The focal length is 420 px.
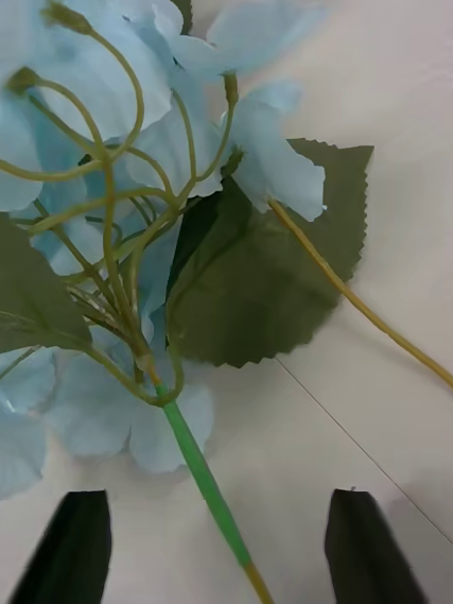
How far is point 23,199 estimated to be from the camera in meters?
0.09

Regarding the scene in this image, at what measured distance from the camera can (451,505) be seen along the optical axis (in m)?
0.13

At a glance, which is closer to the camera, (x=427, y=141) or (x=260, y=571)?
(x=260, y=571)

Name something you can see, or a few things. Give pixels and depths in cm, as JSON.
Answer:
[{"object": "blue flowers", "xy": [106, 211], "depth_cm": 10.2}]

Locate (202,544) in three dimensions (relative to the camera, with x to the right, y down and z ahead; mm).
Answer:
(-8, 79, 136)

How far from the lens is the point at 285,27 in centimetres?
9.7

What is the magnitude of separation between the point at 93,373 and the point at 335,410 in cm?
8.9

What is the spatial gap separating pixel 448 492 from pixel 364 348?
4.9cm

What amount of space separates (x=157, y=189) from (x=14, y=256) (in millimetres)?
40

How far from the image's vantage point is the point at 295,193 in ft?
0.37

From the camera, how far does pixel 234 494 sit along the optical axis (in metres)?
0.14

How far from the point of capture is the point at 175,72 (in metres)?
0.10

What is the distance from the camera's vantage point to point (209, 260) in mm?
156

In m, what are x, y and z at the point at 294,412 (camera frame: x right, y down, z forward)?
(0.023, 0.038, 0.143)

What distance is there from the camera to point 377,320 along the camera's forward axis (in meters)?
0.14

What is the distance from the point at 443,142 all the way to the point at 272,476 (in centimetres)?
14.1

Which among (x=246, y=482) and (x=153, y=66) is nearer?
(x=153, y=66)

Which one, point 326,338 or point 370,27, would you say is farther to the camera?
point 370,27
